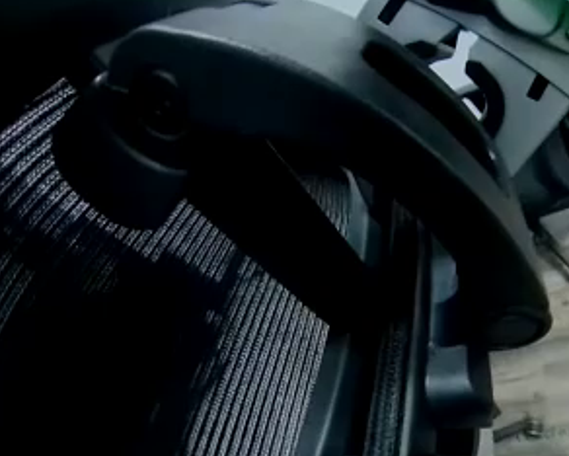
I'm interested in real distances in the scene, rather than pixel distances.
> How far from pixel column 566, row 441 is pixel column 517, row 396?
Straight line: 21.7 centimeters.
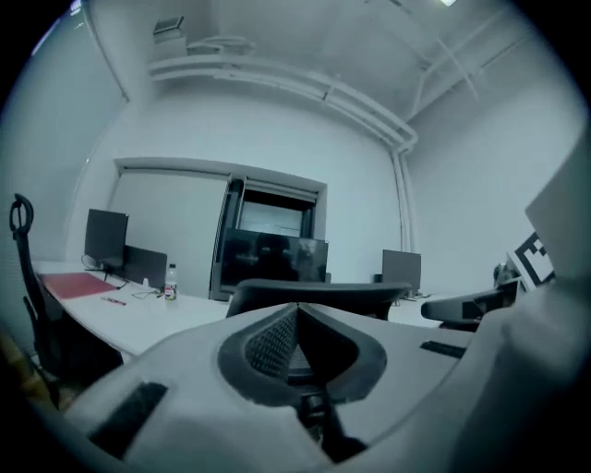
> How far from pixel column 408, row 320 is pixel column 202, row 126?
Straight line: 224.3 centimeters.
